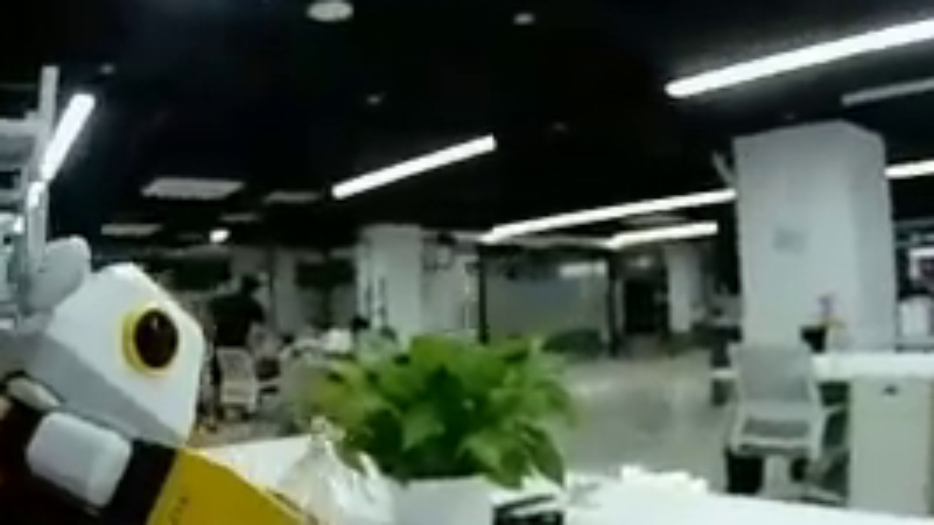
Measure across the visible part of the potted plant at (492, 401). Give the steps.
Physical size ≈ 28.7 cm
Opposite edges: (385, 472), (555, 360)
Size in the image = √((555 − 385)² + (472 − 360)²) = 204 px
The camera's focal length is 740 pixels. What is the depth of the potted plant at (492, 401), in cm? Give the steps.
Depth = focal length × physical size / size in the image = 740 × 28.7 / 204 = 104.1 cm
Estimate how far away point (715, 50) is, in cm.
382.4
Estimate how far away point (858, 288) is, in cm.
502.8
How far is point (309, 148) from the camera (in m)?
5.302
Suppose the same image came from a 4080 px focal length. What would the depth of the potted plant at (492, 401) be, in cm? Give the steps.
Depth = focal length × physical size / size in the image = 4080 × 28.7 / 204 = 574.0 cm
